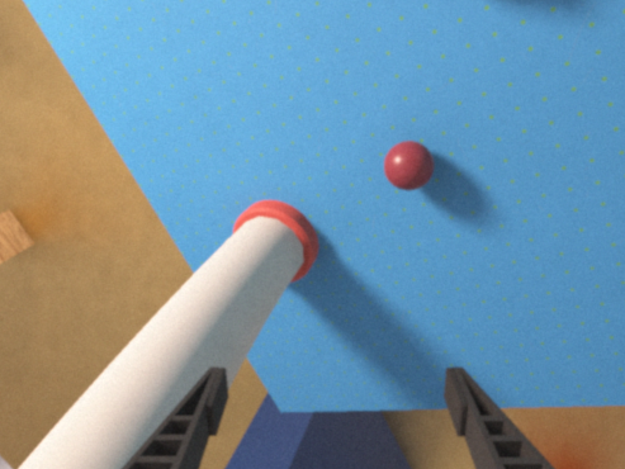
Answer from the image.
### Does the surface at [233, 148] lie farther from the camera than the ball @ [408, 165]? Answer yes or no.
Yes

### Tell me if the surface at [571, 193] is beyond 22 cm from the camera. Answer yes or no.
Yes

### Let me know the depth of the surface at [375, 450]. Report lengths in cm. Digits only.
164.5

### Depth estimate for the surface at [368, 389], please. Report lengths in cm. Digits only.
52.8

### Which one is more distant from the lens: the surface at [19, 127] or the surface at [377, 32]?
surface at [19, 127]

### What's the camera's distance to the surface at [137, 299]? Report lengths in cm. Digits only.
197.7

